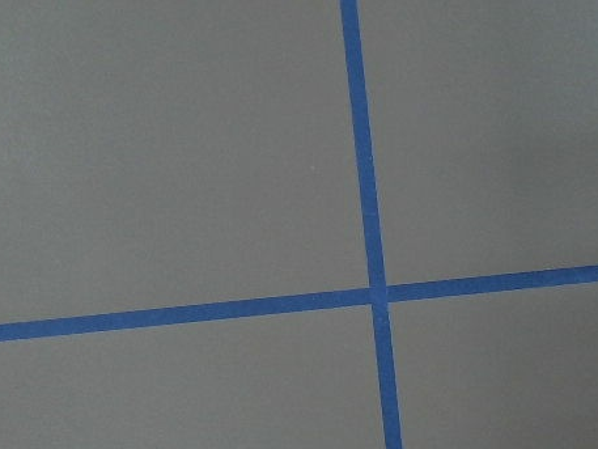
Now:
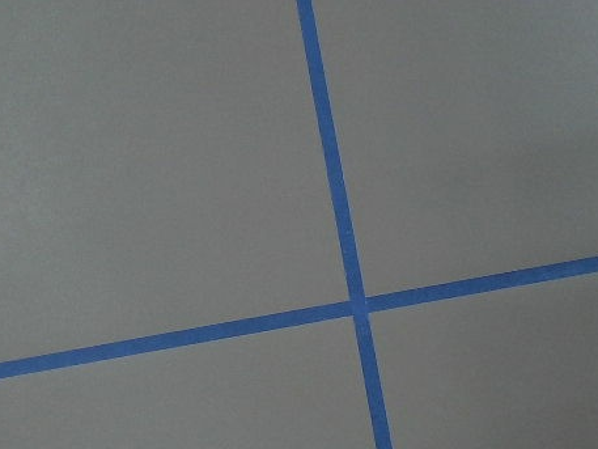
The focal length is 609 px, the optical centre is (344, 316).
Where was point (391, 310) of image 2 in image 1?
[413, 302]
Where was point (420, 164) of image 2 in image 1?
[457, 145]
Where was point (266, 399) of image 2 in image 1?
[272, 386]
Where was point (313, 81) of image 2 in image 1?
[347, 43]
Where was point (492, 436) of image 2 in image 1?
[507, 441]
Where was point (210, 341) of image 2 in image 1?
[216, 319]
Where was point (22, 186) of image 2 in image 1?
[18, 133]
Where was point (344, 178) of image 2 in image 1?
[373, 154]
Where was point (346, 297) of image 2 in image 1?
[365, 284]
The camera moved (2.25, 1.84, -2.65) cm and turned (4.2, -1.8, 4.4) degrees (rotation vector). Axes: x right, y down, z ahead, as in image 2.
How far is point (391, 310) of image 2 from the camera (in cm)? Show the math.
Same point in image 1: (413, 302)
Lens distortion: small
With the camera's turn undone = (413, 302) rotated by (-4.2, 1.8, -4.4) degrees = (433, 341)
Shift in x = 433 - 391 = 42 px
Pixels from centre = 433 - 344 = 89 px
Depth = (focal length * move right - pixels from centre * move ahead) / shift = (609 * 2.25 - 89 * (-2.65)) / 42 = (1370.25 - (-235.85)) / 42 = 1606.1 / 42 = 38.2 cm
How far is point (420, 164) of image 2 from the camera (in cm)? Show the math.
Same point in image 1: (457, 145)
Lens distortion: small
With the camera's turn undone = (457, 145) rotated by (-4.2, 1.8, -4.4) degrees = (463, 183)
Shift in x = 463 - 420 = 43 px
Pixels from centre = 463 - 344 = 119 px
Depth = (focal length * move right - pixels from centre * move ahead) / shift = (609 * 2.25 - 119 * (-2.65)) / 43 = (1370.25 - (-315.35)) / 43 = 1685.6 / 43 = 39.2 cm
